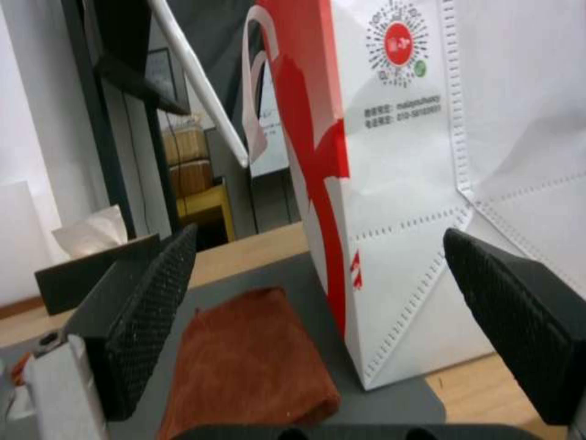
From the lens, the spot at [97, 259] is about 640 mm away.
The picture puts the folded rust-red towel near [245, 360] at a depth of 280 mm.
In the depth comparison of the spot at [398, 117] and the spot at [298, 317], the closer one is the spot at [398, 117].
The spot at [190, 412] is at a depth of 229 mm.
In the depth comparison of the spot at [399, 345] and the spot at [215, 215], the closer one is the spot at [399, 345].
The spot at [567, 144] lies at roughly 221 mm from the camera.
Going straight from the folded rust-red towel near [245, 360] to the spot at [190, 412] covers 63 mm.
